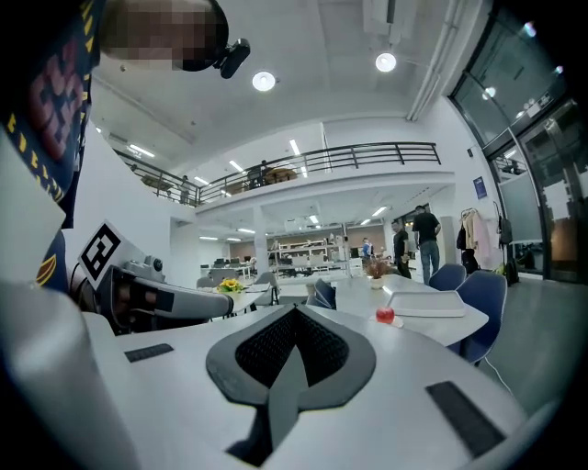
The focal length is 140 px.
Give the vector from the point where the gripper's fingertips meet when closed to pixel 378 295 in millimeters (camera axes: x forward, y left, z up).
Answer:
(714, -573, -340)

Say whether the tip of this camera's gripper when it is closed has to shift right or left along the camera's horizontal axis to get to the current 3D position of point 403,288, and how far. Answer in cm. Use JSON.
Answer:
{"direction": "right", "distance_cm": 78.8}

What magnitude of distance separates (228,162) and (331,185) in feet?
18.221

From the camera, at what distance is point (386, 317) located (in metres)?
0.457

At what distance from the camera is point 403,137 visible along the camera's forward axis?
284.1 cm

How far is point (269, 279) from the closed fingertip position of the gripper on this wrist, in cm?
212.5

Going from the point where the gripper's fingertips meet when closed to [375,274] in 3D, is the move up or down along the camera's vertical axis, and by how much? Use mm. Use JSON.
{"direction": "down", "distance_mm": 225}

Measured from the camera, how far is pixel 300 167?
347.0 cm

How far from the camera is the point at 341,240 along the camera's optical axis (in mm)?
3118

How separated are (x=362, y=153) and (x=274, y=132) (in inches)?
107.69

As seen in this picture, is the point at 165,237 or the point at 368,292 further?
the point at 165,237

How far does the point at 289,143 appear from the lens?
16.915 feet

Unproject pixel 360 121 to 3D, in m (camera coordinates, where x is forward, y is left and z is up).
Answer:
(3.186, -1.930, 3.435)

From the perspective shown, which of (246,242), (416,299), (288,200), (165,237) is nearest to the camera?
(416,299)

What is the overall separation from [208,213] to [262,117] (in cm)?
343.2

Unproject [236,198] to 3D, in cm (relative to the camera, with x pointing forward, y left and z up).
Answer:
(357.8, 161.7, 106.2)

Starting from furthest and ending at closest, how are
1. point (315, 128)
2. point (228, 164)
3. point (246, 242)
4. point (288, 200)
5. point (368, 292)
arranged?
point (246, 242) > point (228, 164) > point (315, 128) > point (288, 200) > point (368, 292)

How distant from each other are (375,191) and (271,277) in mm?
3575

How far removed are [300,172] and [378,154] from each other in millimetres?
2114

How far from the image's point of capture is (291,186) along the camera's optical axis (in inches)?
125.15

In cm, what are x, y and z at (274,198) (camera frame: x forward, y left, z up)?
(337.8, 52.9, 96.6)

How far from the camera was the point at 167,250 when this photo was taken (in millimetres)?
2026

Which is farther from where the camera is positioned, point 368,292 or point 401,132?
point 401,132

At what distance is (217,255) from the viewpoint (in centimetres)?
768.2

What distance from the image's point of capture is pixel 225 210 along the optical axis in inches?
147.61

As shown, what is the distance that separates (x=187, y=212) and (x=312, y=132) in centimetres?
530.3
